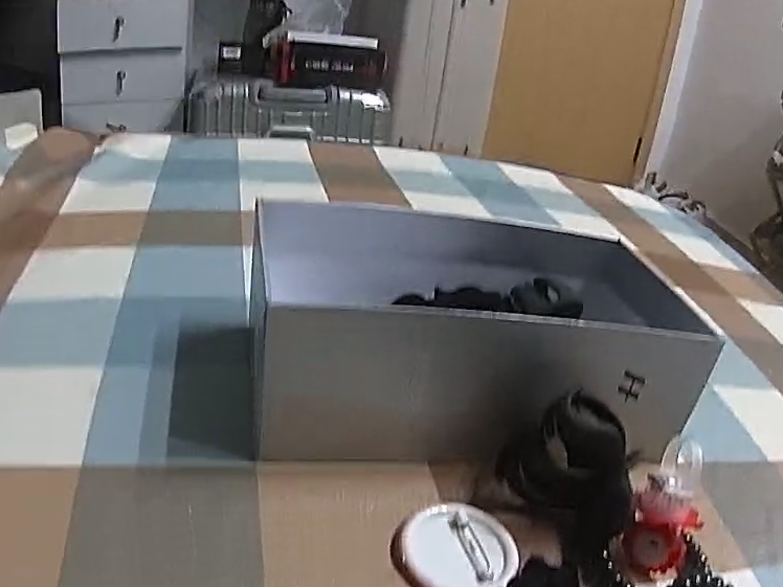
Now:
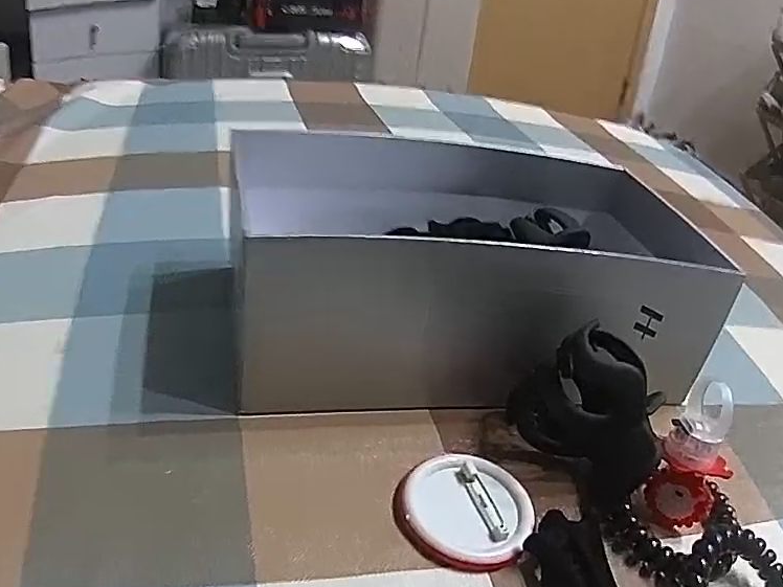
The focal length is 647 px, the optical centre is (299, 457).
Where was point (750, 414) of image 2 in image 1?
[732, 470]
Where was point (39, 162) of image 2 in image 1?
[71, 213]
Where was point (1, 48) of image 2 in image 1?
[35, 95]
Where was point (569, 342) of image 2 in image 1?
[555, 405]
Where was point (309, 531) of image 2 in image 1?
[315, 567]
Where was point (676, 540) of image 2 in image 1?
[650, 585]
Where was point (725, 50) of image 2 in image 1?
[737, 109]
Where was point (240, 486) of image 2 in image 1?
[254, 525]
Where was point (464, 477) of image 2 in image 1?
[456, 525]
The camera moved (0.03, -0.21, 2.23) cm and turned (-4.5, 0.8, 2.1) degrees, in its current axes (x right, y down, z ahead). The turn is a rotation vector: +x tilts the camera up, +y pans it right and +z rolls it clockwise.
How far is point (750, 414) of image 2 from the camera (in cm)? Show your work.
In image 1: (732, 470)
Lens distortion: too large to triangulate
Depth ≈ 23.4 cm
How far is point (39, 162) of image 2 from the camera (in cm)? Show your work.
In image 1: (71, 213)
Lens distortion: too large to triangulate
Depth ≈ 36.0 cm
